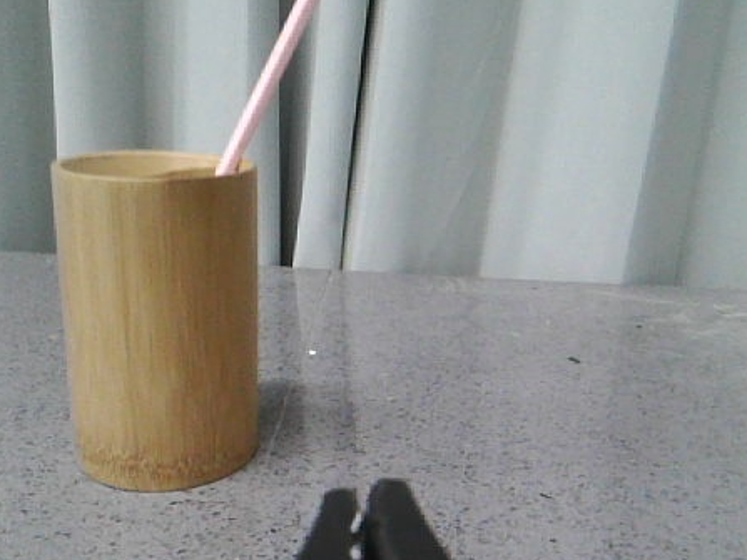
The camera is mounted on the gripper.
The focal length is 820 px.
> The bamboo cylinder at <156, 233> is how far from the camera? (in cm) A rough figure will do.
31
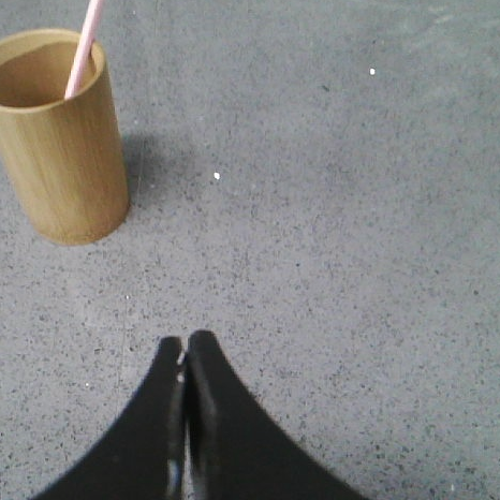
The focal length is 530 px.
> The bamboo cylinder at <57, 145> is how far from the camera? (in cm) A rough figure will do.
31
